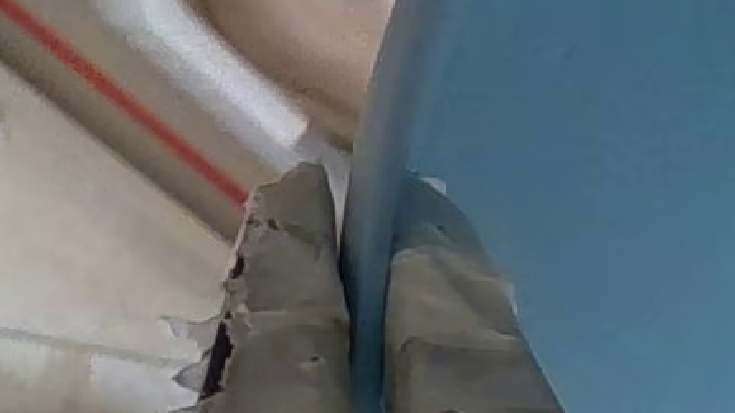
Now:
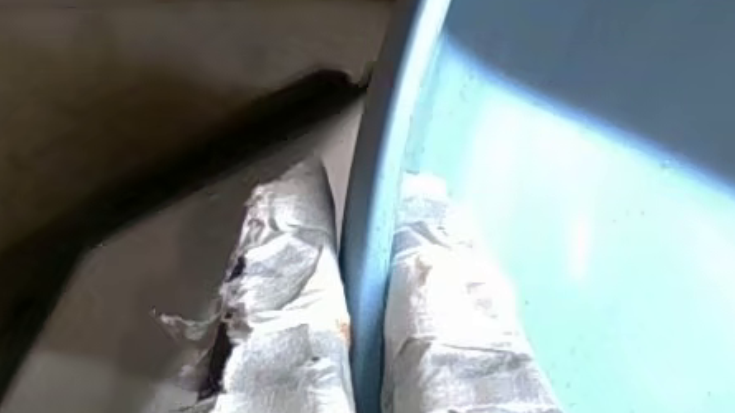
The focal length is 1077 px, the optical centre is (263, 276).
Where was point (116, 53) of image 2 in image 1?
[82, 395]
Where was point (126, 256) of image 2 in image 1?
out of view
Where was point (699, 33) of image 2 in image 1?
out of view
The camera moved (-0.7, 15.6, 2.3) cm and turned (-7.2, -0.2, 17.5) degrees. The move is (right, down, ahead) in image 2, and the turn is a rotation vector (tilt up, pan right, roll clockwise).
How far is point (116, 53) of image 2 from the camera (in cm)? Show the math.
Same point in image 1: (82, 395)
Lens distortion: small
Corrected for the turn = (82, 395) rotated by (7.2, 0.2, -17.5) degrees = (111, 309)
Shift in y = 309 - 53 = 256 px
Pixels from centre = 309 - 276 = 33 px
Depth = (focal length · move down - pixels from centre · move ahead) / shift = (1077 · 15.6 - 33 · 2.3) / 256 = (16801.2 - 75.9) / 256 = 16725.3 / 256 = 65.3 cm
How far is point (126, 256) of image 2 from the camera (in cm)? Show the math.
Same point in image 1: out of view, so can't triangulate
Depth by eye ≈ 44.5 cm
